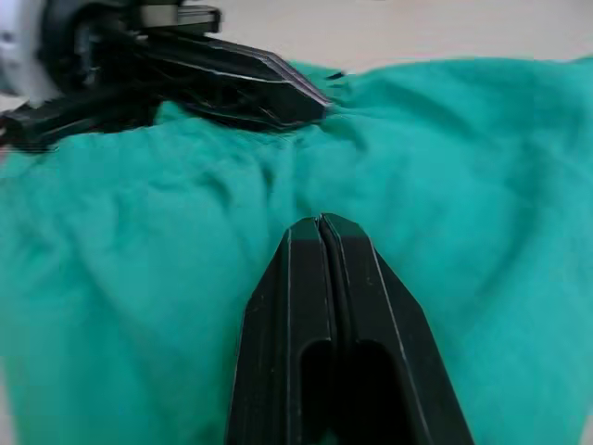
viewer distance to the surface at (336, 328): 0.060 m.
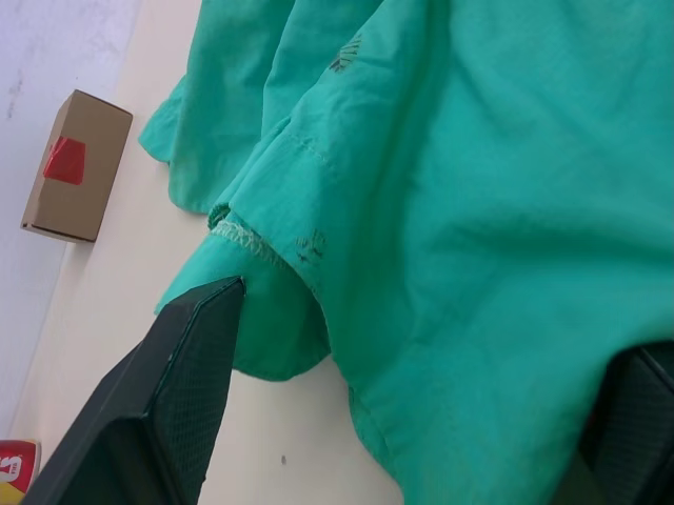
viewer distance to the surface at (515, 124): 0.095 m.
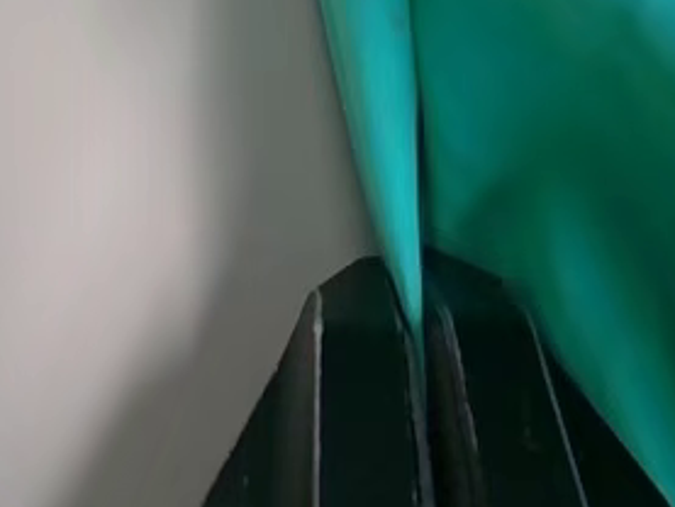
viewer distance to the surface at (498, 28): 0.082 m.
